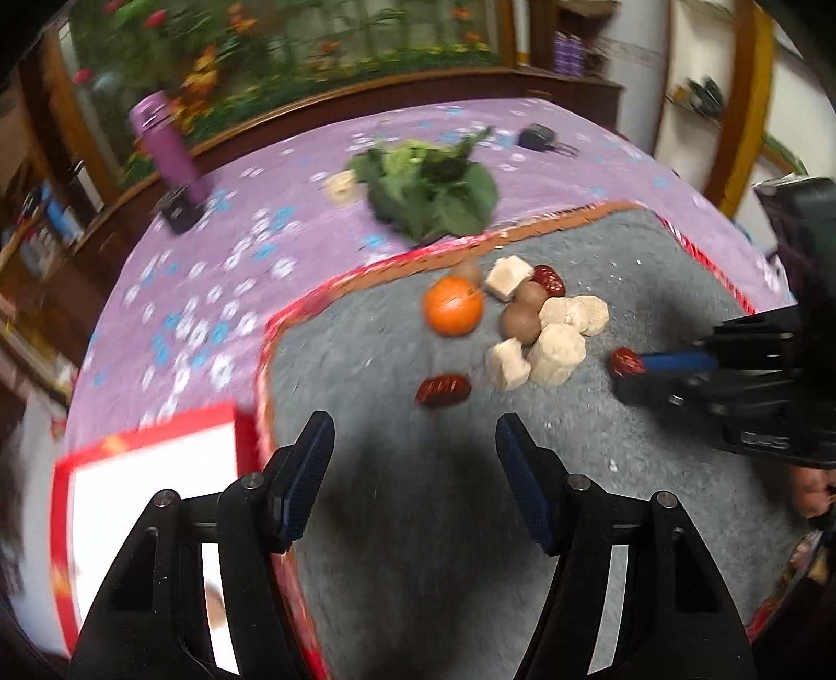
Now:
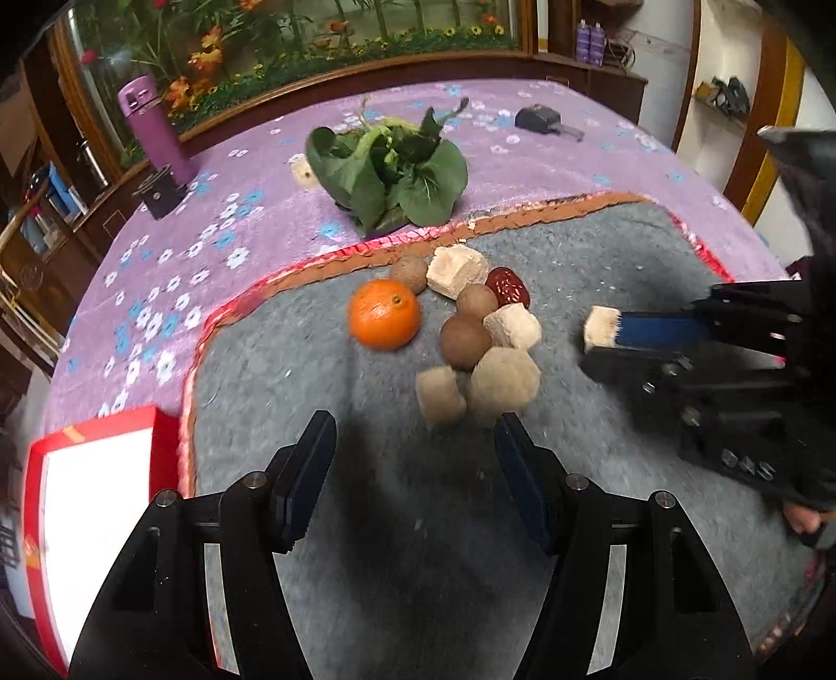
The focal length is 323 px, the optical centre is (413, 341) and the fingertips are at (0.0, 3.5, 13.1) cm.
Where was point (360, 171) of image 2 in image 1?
[411, 188]
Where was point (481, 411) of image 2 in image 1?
[544, 375]
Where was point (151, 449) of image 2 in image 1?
[235, 443]
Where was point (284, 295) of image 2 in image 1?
[352, 296]
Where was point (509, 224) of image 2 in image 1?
[533, 232]
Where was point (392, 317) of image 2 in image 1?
[466, 307]
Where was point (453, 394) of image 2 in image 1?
[524, 362]
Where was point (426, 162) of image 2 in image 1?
[459, 181]
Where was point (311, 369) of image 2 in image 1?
[394, 354]
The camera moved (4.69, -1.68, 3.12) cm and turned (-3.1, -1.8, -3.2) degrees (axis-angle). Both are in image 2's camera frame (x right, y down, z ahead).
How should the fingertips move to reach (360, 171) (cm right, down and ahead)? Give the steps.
In image 1: (411, 188)
Lens distortion: too large to triangulate
Depth by eye ≈ 18.4 cm
Right of the camera ≈ -3.4 cm
Down from the camera ≈ -10.9 cm
From the fingertips = (right, down, depth) - fingertips = (-3.4, -10.9, 18.4) - (0.0, 3.5, 13.1) = (-3.4, -14.4, 5.3) cm
Between the fingers? no
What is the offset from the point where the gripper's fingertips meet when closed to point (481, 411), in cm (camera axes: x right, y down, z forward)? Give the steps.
In image 1: (544, 375)
Lens distortion: too large to triangulate
Depth by eye ≈ 13.1 cm
Right of the camera = (x - centre x) × depth / focal length = (481 - 413) × 13.1 / 323 = 2.8 cm
Down from the camera = (y - centre y) × depth / focal length = (411 - 341) × 13.1 / 323 = 2.8 cm
From the fingertips = (right, down, depth) - fingertips = (2.8, 2.8, 13.1) - (0.0, 3.5, 13.1) = (2.8, -0.7, 0.0) cm
Between the fingers? maybe
